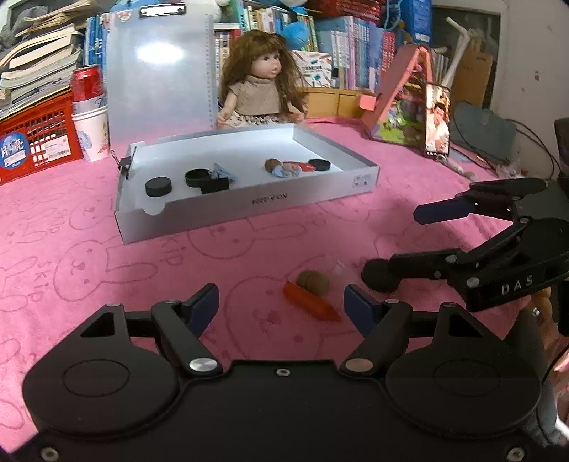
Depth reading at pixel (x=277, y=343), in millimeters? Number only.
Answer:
154
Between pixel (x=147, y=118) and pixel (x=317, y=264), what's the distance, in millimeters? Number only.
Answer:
431
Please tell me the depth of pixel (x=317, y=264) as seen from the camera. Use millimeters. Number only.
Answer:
215
